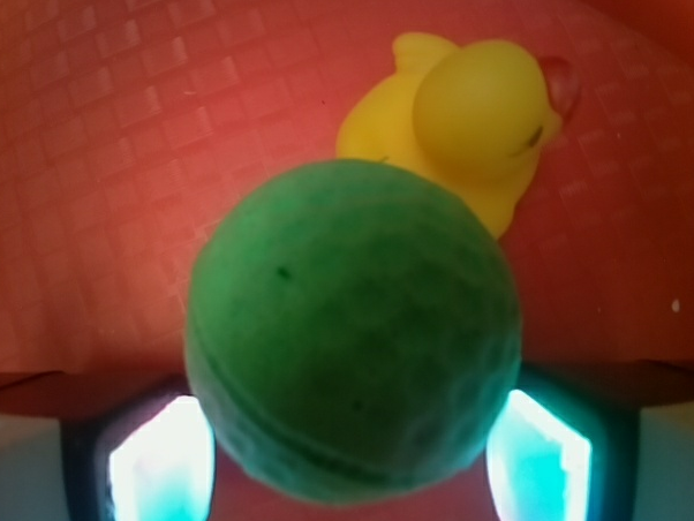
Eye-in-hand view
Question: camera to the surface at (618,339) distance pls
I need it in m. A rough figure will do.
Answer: 0.07 m

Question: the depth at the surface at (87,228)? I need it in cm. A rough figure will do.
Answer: 7 cm

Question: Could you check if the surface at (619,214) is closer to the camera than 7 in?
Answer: yes

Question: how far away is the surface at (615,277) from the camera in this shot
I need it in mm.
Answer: 73 mm

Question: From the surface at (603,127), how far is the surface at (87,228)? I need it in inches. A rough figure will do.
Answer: 4 in

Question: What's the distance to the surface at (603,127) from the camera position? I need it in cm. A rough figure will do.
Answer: 7 cm

